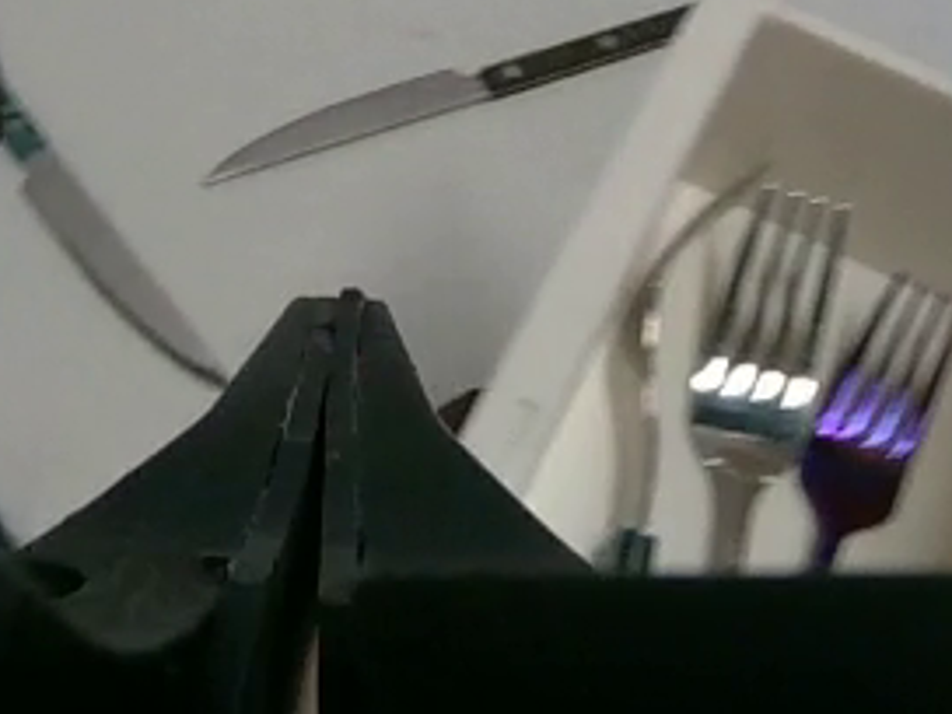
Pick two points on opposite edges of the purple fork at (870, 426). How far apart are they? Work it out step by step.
Actual span ~ 2.3 cm
Endpoints: (823, 408), (918, 445)
Apparent span = sqrt((918 - 823)**2 + (445 - 408)**2) = 102 px
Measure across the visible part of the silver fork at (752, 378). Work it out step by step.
Actual span ~ 2.9 cm
Endpoints: (699, 364), (820, 398)
Apparent span = sqrt((820 - 699)**2 + (398 - 364)**2) = 126 px
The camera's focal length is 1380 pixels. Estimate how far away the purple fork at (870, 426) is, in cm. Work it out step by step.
Distance = focal length * actual span / apparent span = 1380 * 2.3 / 102 = 31.1 cm
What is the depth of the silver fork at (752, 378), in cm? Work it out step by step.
Distance = focal length * actual span / apparent span = 1380 * 2.9 / 126 = 31.8 cm
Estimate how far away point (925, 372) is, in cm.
32.5
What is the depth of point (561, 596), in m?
0.034
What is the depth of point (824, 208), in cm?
33.4
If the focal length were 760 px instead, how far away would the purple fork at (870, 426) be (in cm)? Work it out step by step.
Distance = focal length * actual span / apparent span = 760 * 2.3 / 102 = 17.1 cm
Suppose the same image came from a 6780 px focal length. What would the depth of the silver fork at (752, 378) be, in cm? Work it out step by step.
Distance = focal length * actual span / apparent span = 6780 * 2.9 / 126 = 156.0 cm
